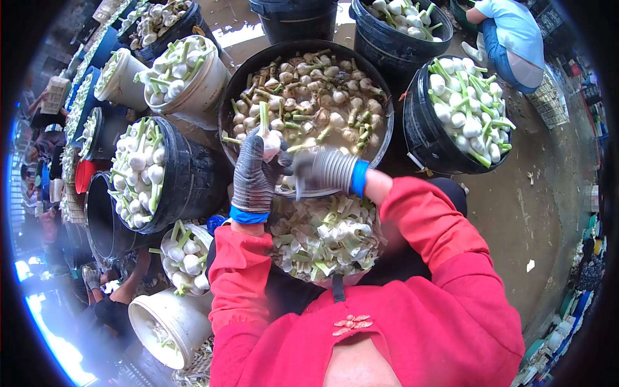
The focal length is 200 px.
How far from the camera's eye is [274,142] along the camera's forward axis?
0.942 feet

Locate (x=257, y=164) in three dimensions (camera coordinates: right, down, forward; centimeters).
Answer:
(-7.6, -3.8, 27.4)

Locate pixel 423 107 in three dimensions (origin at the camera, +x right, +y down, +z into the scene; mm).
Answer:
(287, -216, 418)

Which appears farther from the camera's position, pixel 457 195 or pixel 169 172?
pixel 169 172

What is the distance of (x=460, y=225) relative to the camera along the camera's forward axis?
0.233m

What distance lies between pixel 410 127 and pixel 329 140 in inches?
10.80

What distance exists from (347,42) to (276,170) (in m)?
0.907

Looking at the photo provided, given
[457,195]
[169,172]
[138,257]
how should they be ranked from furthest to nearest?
[138,257] > [169,172] > [457,195]

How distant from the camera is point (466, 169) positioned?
1.548 ft

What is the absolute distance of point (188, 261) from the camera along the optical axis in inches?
20.02

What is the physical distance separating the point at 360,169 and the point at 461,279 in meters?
0.221

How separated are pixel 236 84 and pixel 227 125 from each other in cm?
17.2

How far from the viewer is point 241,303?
10.76 inches

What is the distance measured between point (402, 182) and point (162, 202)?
553 millimetres

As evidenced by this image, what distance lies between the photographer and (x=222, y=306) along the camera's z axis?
263 mm

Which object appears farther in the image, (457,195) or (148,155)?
(148,155)

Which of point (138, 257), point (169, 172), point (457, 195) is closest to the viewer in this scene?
point (457, 195)

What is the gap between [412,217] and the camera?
0.283 meters

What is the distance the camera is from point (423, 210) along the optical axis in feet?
0.899

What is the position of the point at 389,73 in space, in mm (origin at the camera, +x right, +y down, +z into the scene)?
(306, -464, 639)

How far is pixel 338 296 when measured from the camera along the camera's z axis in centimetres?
36.1

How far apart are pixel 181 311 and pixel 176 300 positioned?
0.072 meters
